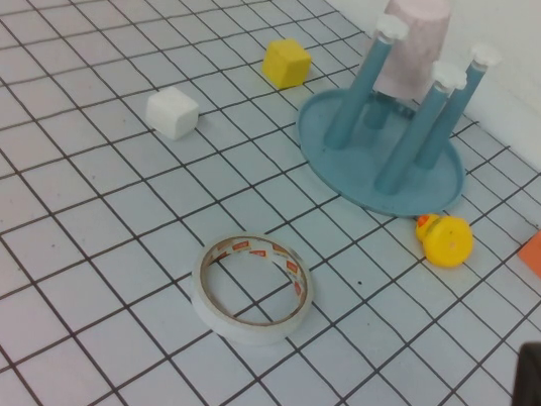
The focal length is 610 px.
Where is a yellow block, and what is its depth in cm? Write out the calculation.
Pixel: (286, 64)
Edge pixels: (286, 39), (286, 87)
Span in pixels = 87 - 39 = 48 px
Physical span: about 5.1 cm
Depth = focal length * physical span / span in pixels = 610 * 5.1 / 48 = 64.8 cm
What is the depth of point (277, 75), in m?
0.67
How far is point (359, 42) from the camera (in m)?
0.79
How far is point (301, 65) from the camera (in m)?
0.66
